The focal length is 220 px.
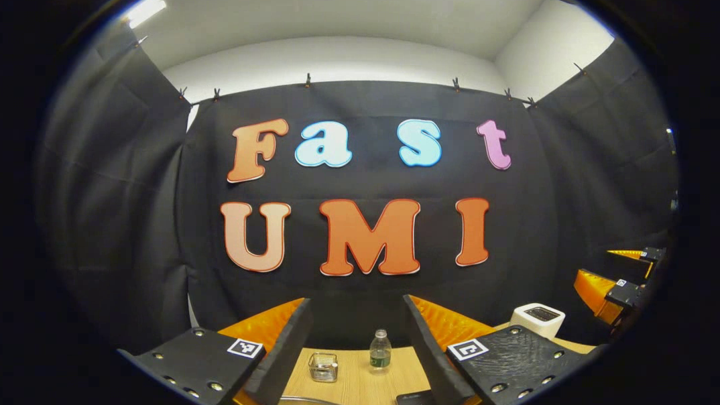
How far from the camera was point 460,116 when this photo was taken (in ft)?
2.39

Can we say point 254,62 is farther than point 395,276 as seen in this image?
Yes

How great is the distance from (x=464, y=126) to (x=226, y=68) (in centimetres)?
226.7

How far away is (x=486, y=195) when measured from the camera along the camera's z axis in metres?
0.70

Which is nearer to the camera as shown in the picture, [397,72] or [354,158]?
[354,158]

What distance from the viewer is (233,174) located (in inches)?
28.52

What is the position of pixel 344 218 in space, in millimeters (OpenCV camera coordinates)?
(-50, 60, 706)

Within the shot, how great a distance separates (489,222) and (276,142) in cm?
86.5

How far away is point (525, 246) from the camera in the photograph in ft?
2.25

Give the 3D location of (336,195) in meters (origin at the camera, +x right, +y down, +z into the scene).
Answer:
(-0.080, -0.027, 0.717)

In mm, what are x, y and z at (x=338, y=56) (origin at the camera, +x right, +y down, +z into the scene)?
(-195, -1516, 1535)

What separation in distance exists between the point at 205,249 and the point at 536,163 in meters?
1.50

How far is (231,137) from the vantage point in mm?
744

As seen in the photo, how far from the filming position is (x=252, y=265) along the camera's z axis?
2.334 ft

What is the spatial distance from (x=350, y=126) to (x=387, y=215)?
15.23 inches

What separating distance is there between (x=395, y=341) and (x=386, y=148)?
827mm

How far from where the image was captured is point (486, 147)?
2.324 feet

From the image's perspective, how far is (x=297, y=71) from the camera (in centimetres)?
150.0

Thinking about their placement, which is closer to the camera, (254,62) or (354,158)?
(354,158)

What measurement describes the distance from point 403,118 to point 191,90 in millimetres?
2237

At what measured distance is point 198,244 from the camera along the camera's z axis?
28.16 inches
